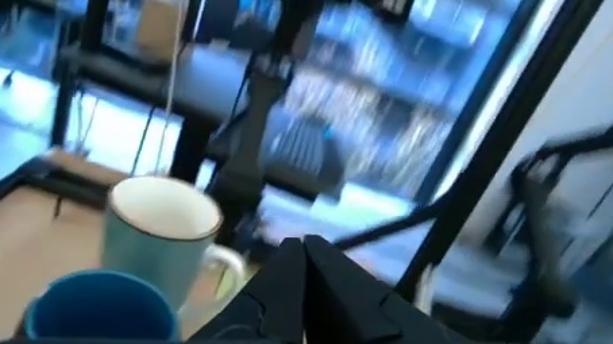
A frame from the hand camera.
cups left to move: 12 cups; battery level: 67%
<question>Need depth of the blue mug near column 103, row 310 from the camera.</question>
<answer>It's 0.3 meters away.</answer>
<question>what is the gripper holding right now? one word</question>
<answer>nothing</answer>
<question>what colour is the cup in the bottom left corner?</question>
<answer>blue</answer>
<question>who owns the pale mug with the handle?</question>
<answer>can't tell from the photo</answer>
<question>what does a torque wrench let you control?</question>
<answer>it lets you control how tightly a bolt or nut is turned.</answer>
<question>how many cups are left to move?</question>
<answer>there are 12 cups left to move.</answer>
